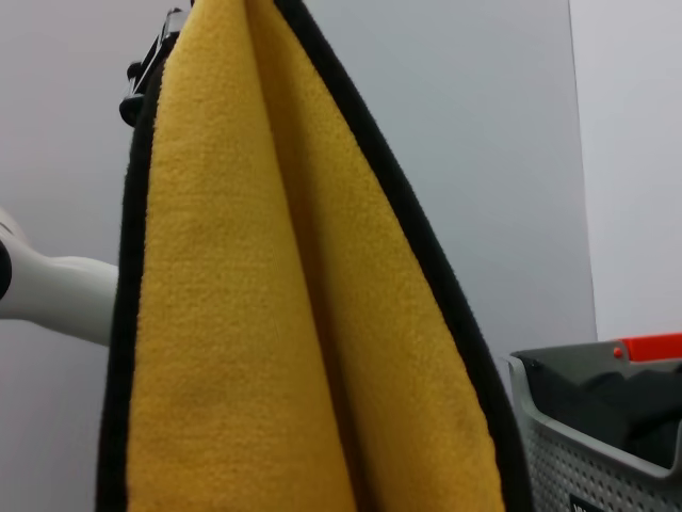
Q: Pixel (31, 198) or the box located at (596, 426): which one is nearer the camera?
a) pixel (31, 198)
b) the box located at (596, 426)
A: b
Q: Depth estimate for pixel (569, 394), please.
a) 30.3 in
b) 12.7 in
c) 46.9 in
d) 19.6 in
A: d
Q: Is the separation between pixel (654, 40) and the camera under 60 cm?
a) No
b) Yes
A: a
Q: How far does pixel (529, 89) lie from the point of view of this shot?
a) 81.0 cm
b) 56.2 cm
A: a
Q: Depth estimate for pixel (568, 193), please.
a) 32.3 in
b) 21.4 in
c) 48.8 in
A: a
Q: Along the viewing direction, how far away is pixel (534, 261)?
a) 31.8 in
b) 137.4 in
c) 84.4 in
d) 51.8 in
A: a
